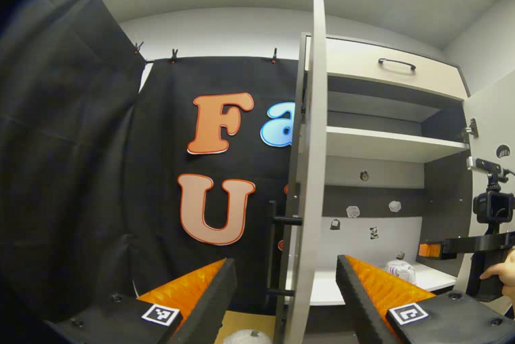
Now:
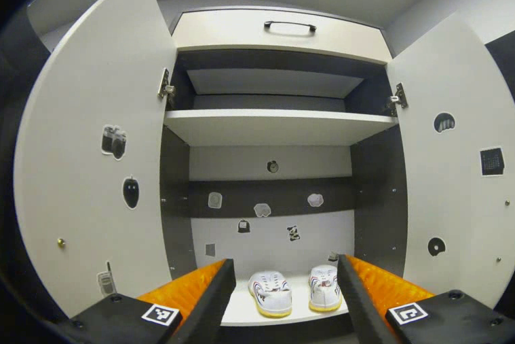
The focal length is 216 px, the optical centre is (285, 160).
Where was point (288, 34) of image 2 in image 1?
[396, 71]
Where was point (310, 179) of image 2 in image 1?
[392, 188]
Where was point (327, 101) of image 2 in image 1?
[409, 124]
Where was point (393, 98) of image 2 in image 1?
[467, 129]
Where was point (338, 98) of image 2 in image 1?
[417, 122]
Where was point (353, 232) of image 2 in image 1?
[419, 236]
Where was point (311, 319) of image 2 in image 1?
hidden
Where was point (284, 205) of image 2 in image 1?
[370, 209]
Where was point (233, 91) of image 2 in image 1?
[340, 110]
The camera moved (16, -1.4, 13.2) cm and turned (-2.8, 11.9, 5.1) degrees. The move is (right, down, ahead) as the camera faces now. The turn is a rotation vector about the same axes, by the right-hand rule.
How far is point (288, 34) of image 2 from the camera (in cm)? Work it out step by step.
Same point in image 1: (396, 71)
Lens distortion: too large to triangulate
Estimated depth ≈ 36.9 cm
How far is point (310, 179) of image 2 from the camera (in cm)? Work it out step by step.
Same point in image 1: (392, 188)
Lens distortion: too large to triangulate
Estimated depth ≈ 63.9 cm
